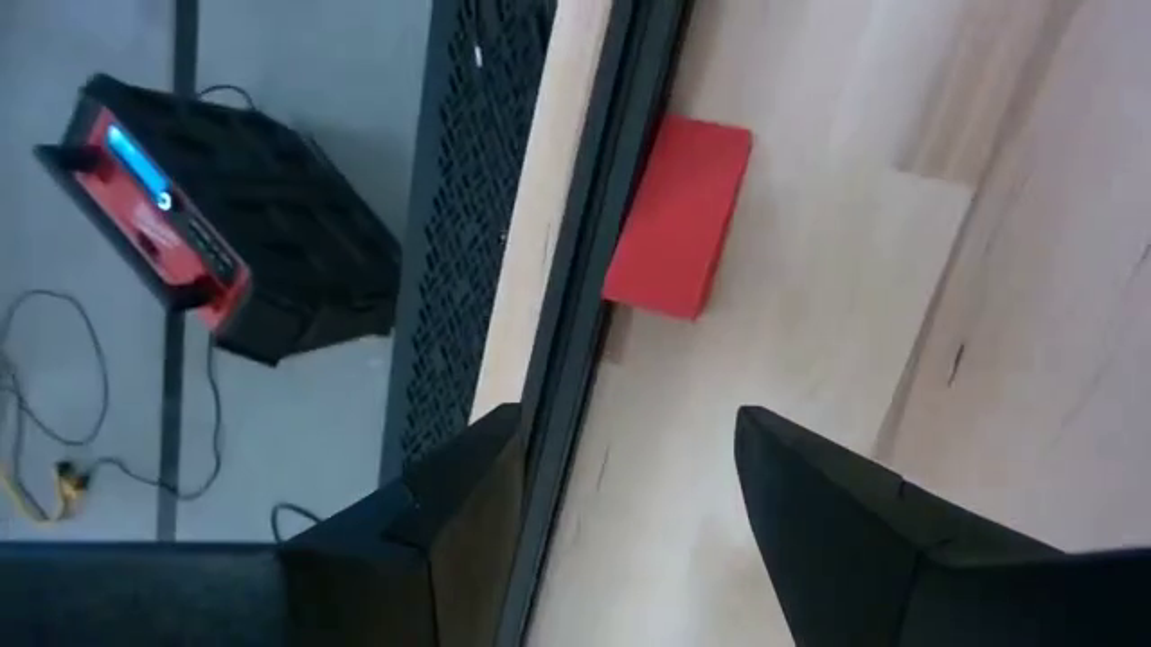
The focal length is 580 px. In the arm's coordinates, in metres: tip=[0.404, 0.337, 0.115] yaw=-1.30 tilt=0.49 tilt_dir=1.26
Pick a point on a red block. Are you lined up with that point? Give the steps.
Red block: at (678, 214)
Where the gripper would land: (729, 363)
Error right in the picture: about -0.013 m
Error up in the picture: about 0.048 m
Picture right, in the arm's axes = (cos(yaw), sin(yaw)) = (cos(-1.30), sin(-1.30)) = (0.267, -0.964)
Picture up, in the arm's axes = (-sin(yaw), cos(yaw)) = (0.964, 0.267)
Move = error right * picture right + error up * picture up = -0.013 * (0.267, -0.964) + 0.048 * (0.964, 0.267) = (0.043, 0.025) m
New position = tip + move = (0.404, 0.337) + (0.043, 0.025) = (0.447, 0.362) m
Distance to move = sqrt(0.043^2 + 0.025^2) = 0.050 m
Lined up (within 0.02 m)? 0.050 >= 0.02, so no
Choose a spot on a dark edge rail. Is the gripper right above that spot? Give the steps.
Dark edge rail: at (587, 270)
Where the gripper would land: (729, 363)
Error right in the picture: about -0.043 m
Error up in the picture: about 0.032 m
Picture right, in the arm's axes = (cos(yaw), sin(yaw)) = (cos(-1.30), sin(-1.30)) = (0.267, -0.964)
Picture up, in the arm's axes = (-sin(yaw), cos(yaw)) = (0.964, 0.267)
Move = error right * picture right + error up * picture up = -0.043 * (0.267, -0.964) + 0.032 * (0.964, 0.267) = (0.019, 0.050) m
New position = tip + move = (0.404, 0.337) + (0.019, 0.050) = (0.423, 0.387) m
Distance to move = sqrt(0.019^2 + 0.050^2) = 0.053 m
Lined up (within 0.02 m)? 0.053 >= 0.02, so no
